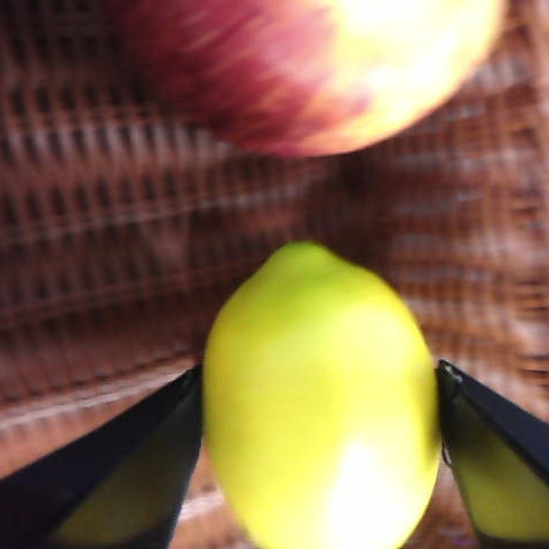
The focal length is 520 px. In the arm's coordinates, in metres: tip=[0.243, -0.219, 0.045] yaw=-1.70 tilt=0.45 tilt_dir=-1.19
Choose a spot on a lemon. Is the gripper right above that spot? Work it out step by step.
Lemon: at (319, 400)
Where the gripper would land: (321, 380)
Offset right in the picture ≈ -0.012 m
Offset up in the picture ≈ 0.007 m, ignoring height (the point only appears below the landing spot because of the viewpoint)
Picture right, in the arm's axes = (cos(yaw), sin(yaw)) = (cos(-1.70), sin(-1.70)) = (-0.129, -0.992)
Picture up, in the arm's axes = (-sin(yaw), cos(yaw)) = (0.992, -0.129)
Move = offset right × picture right + offset up × picture up = -0.012 × (-0.129, -0.992) + 0.007 × (0.992, -0.129) = (0.008, 0.011) m
Target = tip + move = (0.243, -0.219) + (0.008, 0.011) = (0.251, -0.208) m
Length of the move = √(0.008² + 0.011²) = 0.014 m
Lined up (within 0.02 m)? 0.014 < 0.02, so yes
